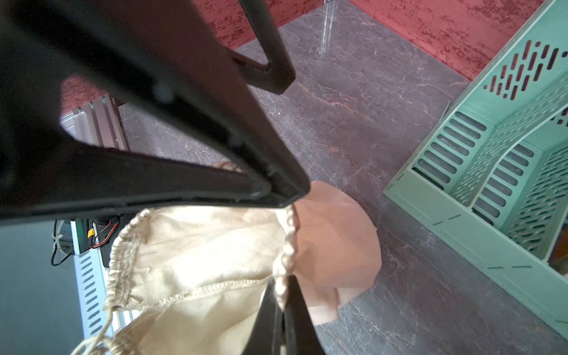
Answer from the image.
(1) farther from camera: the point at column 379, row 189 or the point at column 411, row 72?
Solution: I'd go with the point at column 411, row 72.
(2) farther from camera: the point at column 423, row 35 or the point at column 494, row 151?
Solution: I'd go with the point at column 423, row 35.
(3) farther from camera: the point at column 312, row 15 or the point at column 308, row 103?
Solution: I'd go with the point at column 312, row 15.
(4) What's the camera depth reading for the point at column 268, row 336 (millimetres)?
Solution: Somewhere near 62 millimeters.
